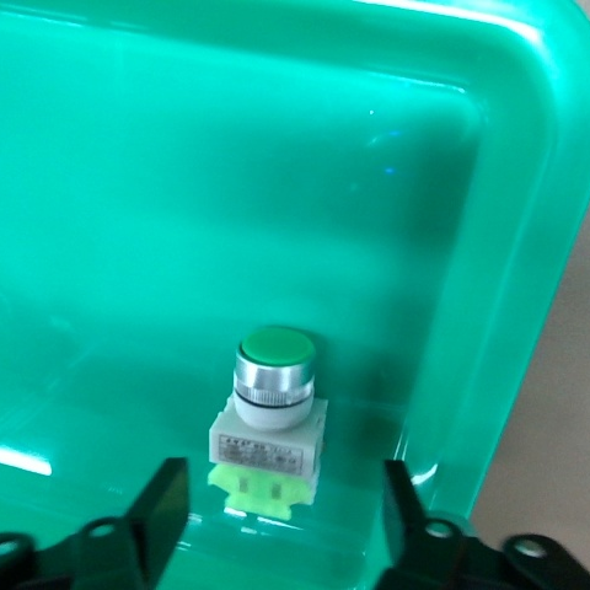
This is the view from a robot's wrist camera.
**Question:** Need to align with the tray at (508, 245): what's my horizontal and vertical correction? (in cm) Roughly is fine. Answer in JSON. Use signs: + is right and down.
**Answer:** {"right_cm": 6, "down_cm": -8}

